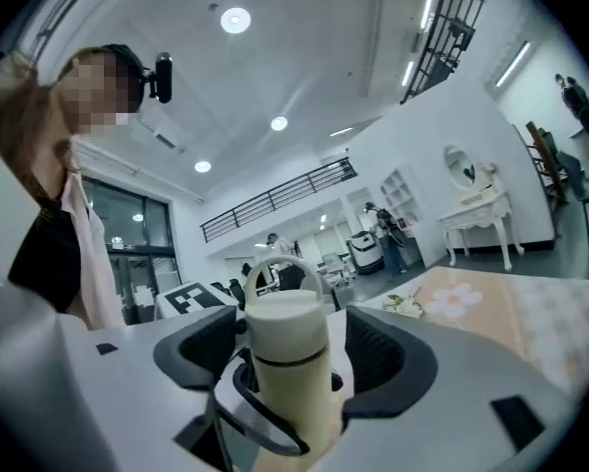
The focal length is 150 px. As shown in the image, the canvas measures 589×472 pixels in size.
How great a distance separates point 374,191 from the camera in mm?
3855

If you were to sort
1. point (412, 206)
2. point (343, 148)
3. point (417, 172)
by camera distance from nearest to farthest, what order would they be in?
point (417, 172), point (412, 206), point (343, 148)

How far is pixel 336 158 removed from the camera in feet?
16.618

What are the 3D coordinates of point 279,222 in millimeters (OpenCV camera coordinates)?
(-513, -448, 4956)

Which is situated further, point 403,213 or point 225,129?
point 225,129

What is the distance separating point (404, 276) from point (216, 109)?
19.921ft

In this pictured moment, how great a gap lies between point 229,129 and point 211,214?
3.180 meters

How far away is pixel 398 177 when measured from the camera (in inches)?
101.38

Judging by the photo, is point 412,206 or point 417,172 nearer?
point 417,172

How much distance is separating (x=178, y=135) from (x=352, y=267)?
6.654 metres

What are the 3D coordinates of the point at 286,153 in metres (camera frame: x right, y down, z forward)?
(-0.307, -3.152, 5.319)

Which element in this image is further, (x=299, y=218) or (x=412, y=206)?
(x=299, y=218)

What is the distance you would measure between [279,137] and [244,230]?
3.596m

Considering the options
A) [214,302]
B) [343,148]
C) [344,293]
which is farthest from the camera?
[343,148]

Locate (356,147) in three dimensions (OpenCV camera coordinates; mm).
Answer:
(1820, -2536, 3817)

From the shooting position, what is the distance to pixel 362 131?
313.6 centimetres

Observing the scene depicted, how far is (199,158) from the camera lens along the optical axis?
4.224 metres

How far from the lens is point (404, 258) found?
2760 mm

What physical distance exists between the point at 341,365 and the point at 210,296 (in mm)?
365

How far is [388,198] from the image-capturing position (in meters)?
3.242

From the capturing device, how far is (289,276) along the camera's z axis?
89.88 inches

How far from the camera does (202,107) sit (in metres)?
2.931

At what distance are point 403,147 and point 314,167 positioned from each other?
3245mm
